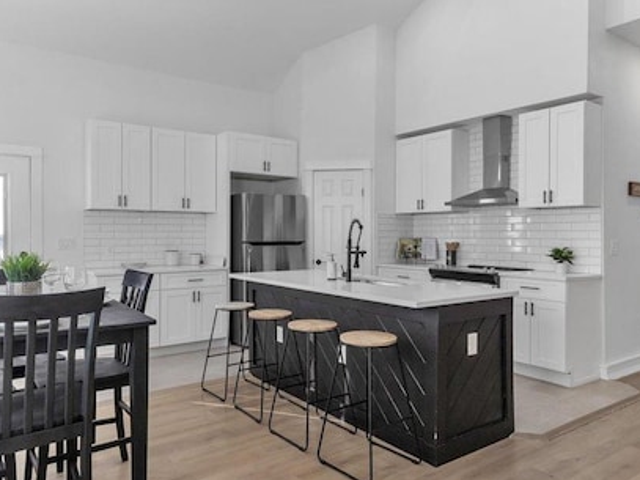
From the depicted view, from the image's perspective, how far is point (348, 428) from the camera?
360cm

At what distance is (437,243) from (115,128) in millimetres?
3878

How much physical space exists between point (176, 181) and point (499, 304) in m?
3.91

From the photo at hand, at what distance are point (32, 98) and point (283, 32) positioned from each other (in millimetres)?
2852

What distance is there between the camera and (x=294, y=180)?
6.91 m

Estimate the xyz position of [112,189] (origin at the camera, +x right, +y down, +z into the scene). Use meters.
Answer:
(-2.19, -0.53, 5.55)

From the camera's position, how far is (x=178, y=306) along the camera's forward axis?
570 cm

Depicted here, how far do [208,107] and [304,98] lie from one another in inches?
47.9

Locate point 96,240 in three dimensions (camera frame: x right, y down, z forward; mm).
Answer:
(-2419, -4, 5703)

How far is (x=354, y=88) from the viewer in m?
6.38

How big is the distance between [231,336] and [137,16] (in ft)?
11.9

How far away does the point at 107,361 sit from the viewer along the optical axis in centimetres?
296

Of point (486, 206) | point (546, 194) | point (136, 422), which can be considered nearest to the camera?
point (136, 422)

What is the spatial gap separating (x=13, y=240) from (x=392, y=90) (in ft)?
14.7

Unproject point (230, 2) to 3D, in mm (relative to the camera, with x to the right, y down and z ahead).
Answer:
(-949, -2510, 5497)

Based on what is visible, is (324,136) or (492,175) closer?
(492,175)

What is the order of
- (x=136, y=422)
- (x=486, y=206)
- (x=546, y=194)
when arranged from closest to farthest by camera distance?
(x=136, y=422) → (x=546, y=194) → (x=486, y=206)

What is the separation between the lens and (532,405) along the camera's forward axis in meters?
4.15

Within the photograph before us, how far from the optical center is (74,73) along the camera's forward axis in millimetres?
5547

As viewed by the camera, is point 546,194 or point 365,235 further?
point 365,235

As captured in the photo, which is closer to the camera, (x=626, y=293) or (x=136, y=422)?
(x=136, y=422)

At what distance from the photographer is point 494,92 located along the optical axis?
539 cm

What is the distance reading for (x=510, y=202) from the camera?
5356mm
